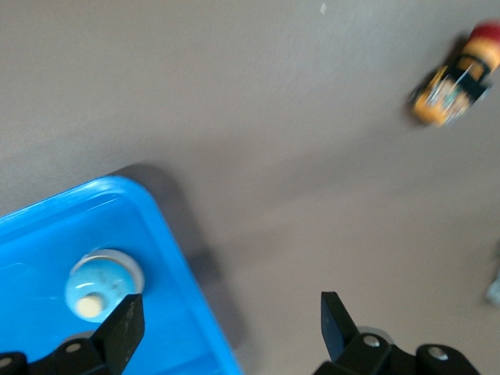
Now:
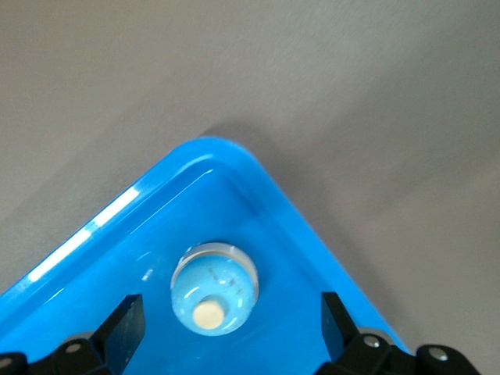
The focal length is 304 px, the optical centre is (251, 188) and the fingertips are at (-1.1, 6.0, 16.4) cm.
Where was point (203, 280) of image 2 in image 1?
[92, 280]
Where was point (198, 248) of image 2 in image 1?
[99, 251]
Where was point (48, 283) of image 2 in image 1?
out of view
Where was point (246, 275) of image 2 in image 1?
[130, 282]
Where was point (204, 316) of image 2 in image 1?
[86, 307]
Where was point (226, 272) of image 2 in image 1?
[113, 277]
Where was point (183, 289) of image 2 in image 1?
[77, 281]
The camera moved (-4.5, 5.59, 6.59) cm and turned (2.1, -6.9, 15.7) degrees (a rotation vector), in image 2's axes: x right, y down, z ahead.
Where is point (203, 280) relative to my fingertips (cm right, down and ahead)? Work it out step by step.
Match in image 1: (92, 280)
Lens distortion: small
Without the rotation = (92, 280) rotated by (-2.1, 6.9, -15.7) degrees = (164, 321)
Parallax in y = 321 - 280 = 41 px
Pixels from centre = 321 - 188 = 133 px
Depth = (focal length · move down - pixels from centre · move ahead) / parallax = (304 · 5.59 - 133 · 6.59) / 41 = (1699.36 - 876.47) / 41 = 822.89 / 41 = 20.1 cm
Right of the camera = (x - centre x) · depth / focal length = (203 - 251) · 20.1 / 304 = -3.2 cm
Down from the camera = (y - centre y) · depth / focal length = (280 - 188) · 20.1 / 304 = 6.1 cm
Offset = (right, down, depth) - fingertips = (-3.2, 6.1, 20.1) - (-1.1, 6.0, 16.4) = (-2.1, 0.1, 3.7) cm
Is that point where the fingertips would close? no
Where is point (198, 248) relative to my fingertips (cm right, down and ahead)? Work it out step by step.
Match in image 1: (99, 251)
Lens distortion: small
Without the rotation = (99, 251) rotated by (-2.1, 6.9, -15.7) degrees = (164, 292)
Parallax in y = 292 - 248 = 44 px
Pixels from centre = 292 - 188 = 104 px
Depth = (focal length · move down - pixels from centre · move ahead) / parallax = (304 · 5.59 - 104 · 6.59) / 44 = (1699.36 - 685.36) / 44 = 1014 / 44 = 23.0 cm
Right of the camera = (x - centre x) · depth / focal length = (198 - 251) · 23.0 / 304 = -4.0 cm
Down from the camera = (y - centre y) · depth / focal length = (248 - 188) · 23.0 / 304 = 4.5 cm
Offset = (right, down, depth) - fingertips = (-4.0, 4.5, 23.0) - (-1.1, 6.0, 16.4) = (-2.9, -1.5, 6.6) cm
Is that point where the fingertips would close? no
